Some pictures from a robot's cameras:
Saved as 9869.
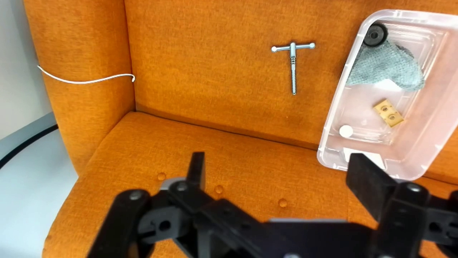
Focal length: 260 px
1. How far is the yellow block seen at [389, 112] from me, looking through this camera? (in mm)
739
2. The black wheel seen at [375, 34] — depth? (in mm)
624
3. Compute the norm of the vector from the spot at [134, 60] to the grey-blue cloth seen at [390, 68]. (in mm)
745
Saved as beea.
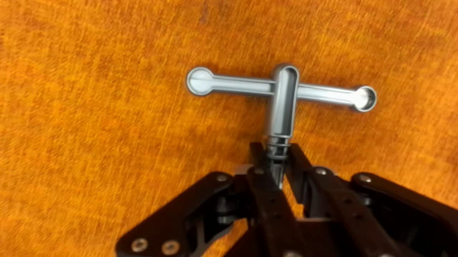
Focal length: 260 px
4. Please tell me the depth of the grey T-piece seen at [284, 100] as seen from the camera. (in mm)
147
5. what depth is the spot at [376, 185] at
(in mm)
116
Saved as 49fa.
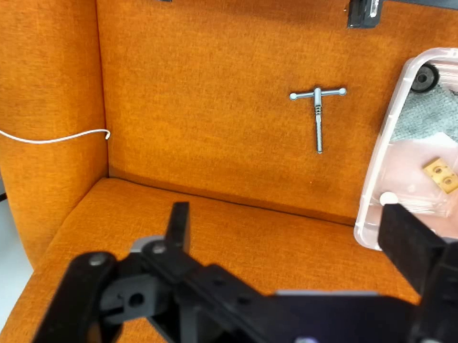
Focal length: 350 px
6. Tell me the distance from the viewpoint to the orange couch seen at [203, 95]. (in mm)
798
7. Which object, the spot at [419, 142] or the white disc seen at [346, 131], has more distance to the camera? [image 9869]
white disc seen at [346, 131]
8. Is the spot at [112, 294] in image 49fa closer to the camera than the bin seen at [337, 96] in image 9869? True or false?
true
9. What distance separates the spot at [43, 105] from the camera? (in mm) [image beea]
155
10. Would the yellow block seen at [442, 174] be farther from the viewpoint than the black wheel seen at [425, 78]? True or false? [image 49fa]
true
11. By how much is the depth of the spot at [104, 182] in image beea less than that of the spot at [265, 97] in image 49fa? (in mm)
603
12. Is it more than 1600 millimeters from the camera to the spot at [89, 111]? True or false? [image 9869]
false
